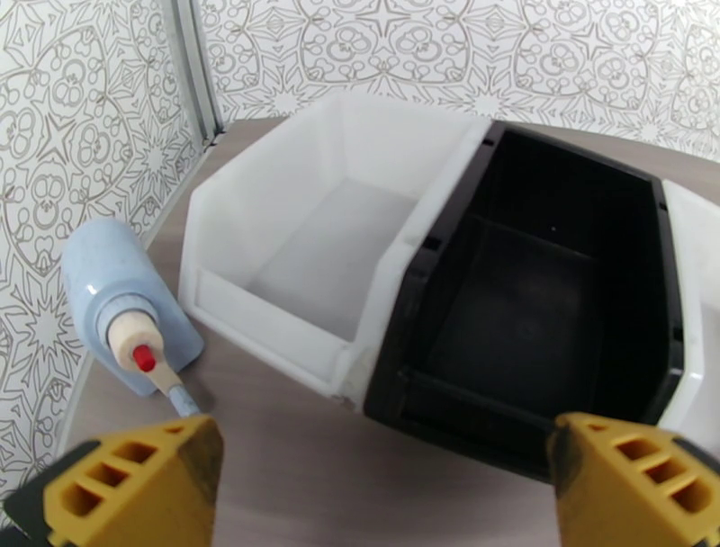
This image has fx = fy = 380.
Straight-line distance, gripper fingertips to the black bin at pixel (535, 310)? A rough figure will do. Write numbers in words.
six inches
